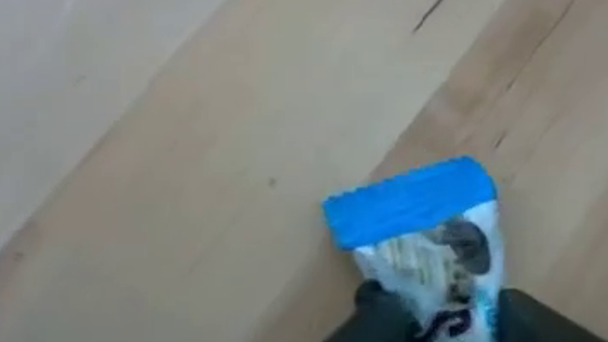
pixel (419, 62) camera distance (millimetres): 117
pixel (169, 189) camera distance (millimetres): 112
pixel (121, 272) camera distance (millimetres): 110
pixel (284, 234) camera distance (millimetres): 111
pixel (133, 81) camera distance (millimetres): 115
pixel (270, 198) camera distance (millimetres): 112
